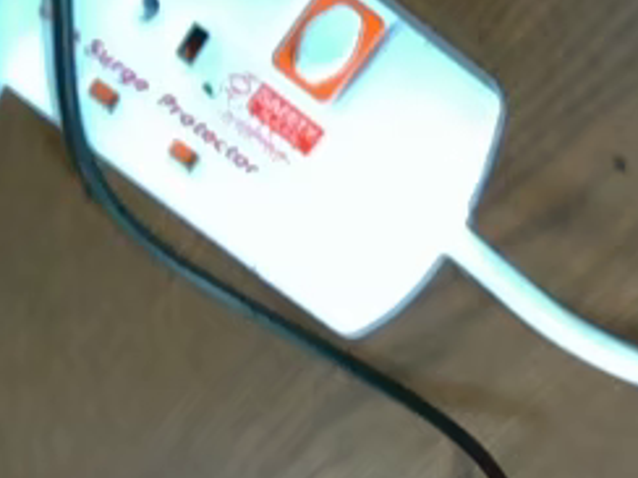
[INFO] depth reading for pixel (32, 90): 19.6 cm
[INFO] depth reading for pixel (66, 319): 24.9 cm
[INFO] depth reading for pixel (312, 385): 24.2 cm
[INFO] depth reading for pixel (40, 262): 24.3 cm
[INFO] depth reading for pixel (168, 312): 24.2 cm
[INFO] depth reading for pixel (77, 220): 23.7 cm
[INFO] lens-to-pixel (192, 205) distance: 20.1 cm
[INFO] measured distance pixel (32, 90) to pixel (40, 262): 6.5 cm
